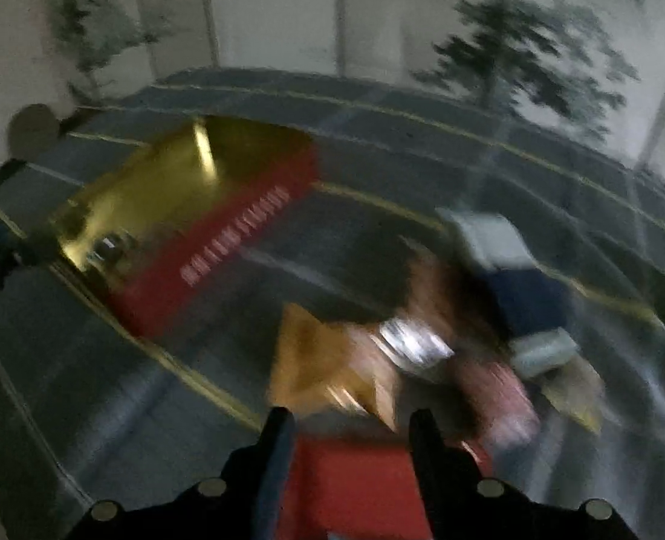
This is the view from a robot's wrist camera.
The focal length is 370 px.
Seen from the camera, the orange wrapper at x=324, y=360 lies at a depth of 19.9 cm.
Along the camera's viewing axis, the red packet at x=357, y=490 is 16.1 cm out.
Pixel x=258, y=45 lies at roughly 115.9 cm from the camera.
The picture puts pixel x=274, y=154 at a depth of 39.2 cm.
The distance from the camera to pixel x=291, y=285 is 27.6 cm.
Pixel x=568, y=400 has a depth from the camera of 18.2 cm.
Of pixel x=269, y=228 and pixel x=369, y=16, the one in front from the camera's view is pixel x=269, y=228.
